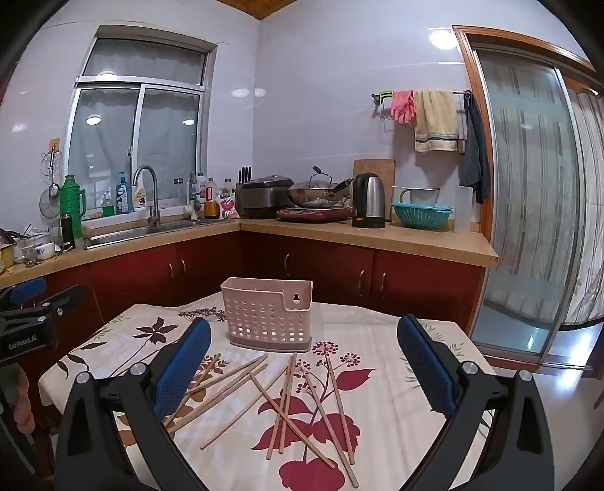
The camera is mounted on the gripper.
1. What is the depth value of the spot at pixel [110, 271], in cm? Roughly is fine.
The camera is 67 cm from the spot at pixel [110, 271].
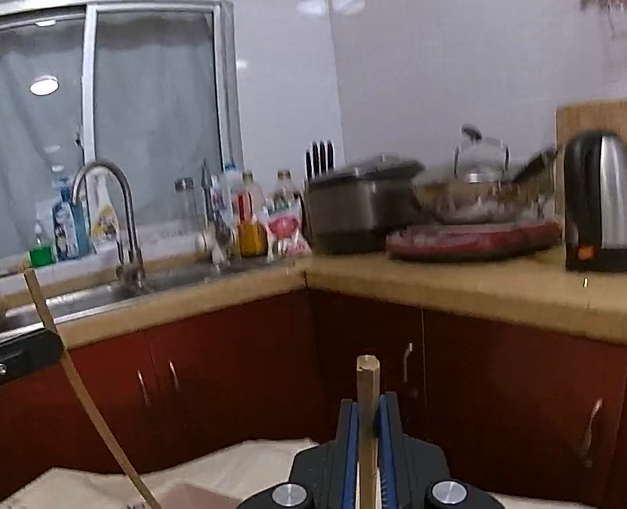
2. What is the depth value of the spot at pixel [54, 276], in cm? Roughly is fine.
The camera is 115 cm from the spot at pixel [54, 276].
